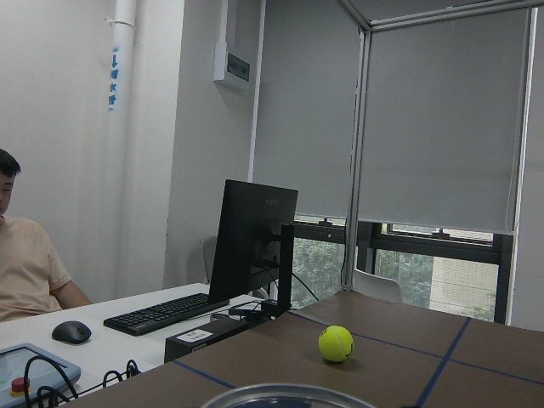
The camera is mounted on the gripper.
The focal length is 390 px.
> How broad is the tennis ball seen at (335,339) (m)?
0.07
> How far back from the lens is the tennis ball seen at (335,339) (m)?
0.76
